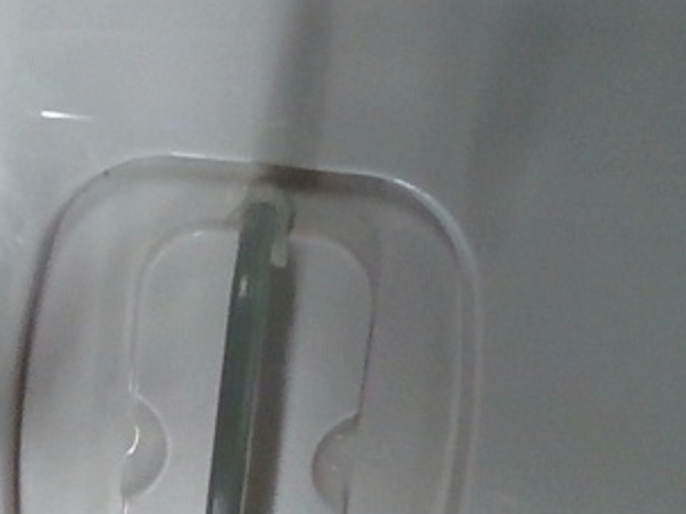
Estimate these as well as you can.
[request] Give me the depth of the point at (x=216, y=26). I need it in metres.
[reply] 0.167 metres
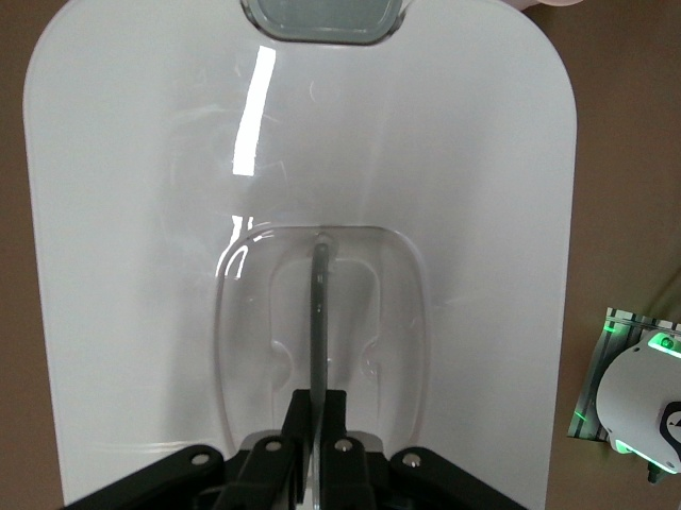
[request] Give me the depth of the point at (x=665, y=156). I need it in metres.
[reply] 0.544 metres
